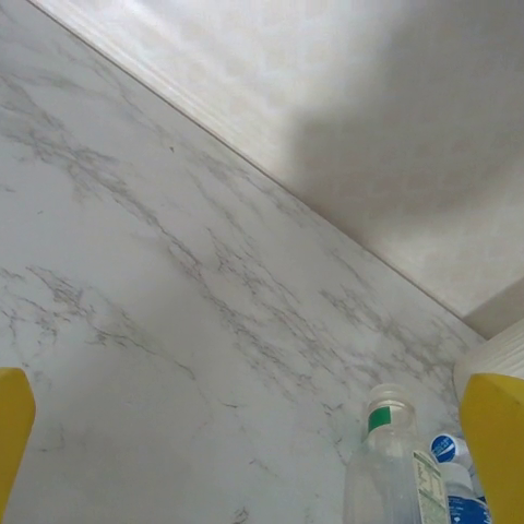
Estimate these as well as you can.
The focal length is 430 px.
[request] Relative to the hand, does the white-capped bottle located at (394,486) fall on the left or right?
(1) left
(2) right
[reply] (2) right
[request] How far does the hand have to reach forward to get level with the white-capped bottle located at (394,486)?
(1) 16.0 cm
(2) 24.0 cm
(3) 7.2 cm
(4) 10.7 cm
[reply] (4) 10.7 cm
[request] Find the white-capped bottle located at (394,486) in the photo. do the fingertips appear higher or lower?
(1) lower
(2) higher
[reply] (2) higher
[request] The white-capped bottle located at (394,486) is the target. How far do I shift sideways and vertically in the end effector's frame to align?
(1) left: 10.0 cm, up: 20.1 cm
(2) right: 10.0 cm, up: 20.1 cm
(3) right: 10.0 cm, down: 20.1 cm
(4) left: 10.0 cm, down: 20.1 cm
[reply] (3) right: 10.0 cm, down: 20.1 cm
